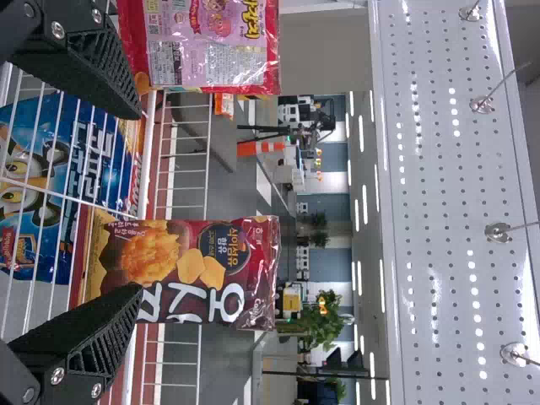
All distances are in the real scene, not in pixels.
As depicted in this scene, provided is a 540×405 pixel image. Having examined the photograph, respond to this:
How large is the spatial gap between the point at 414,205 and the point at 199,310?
30.4 centimetres

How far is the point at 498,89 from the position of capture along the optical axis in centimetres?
45.9

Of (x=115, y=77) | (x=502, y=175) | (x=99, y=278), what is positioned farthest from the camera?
(x=502, y=175)

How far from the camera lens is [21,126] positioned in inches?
17.21

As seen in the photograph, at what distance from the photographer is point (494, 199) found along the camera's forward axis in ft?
1.41

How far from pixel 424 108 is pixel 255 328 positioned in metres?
0.38

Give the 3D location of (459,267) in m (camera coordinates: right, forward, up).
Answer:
(0.234, 0.417, -0.085)

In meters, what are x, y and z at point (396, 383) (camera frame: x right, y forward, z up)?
(0.149, 0.399, -0.222)

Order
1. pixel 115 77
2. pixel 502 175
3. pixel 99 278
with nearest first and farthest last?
pixel 115 77, pixel 99 278, pixel 502 175

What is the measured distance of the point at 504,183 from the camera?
43.2 cm

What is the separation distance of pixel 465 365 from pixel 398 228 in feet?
0.59

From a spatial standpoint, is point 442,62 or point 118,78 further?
point 442,62

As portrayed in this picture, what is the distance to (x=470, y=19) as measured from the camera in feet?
1.60

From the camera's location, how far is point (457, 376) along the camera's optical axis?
15.49 inches

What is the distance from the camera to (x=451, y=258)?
42.0cm

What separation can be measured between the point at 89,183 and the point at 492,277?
53.4 centimetres

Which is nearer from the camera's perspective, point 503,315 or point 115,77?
point 115,77

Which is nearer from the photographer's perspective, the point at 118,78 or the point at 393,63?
the point at 118,78

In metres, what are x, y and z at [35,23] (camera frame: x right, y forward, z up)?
(-0.065, 0.089, 0.048)

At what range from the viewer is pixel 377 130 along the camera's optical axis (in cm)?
46.1

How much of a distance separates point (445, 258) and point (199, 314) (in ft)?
1.03

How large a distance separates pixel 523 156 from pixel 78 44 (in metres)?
0.52

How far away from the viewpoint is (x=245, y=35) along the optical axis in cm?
48.1
